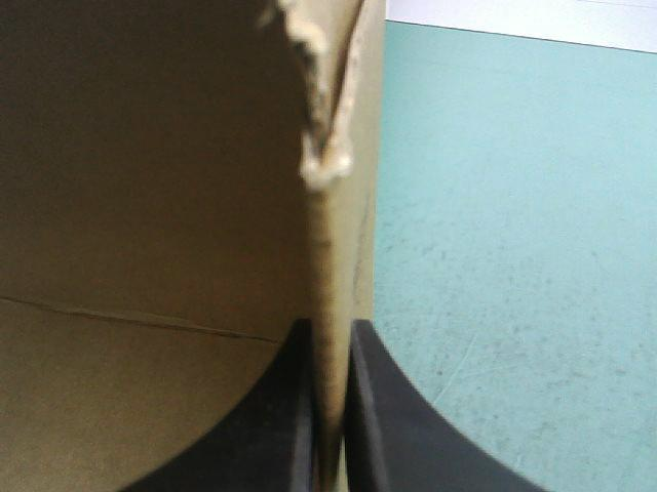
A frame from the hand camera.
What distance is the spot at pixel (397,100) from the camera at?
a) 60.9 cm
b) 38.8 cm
b
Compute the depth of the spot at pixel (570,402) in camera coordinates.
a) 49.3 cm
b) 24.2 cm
b
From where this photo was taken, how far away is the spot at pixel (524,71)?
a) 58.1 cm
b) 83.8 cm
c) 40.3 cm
c
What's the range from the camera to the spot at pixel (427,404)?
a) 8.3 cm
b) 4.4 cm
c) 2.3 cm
a
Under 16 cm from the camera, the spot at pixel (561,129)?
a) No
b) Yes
a
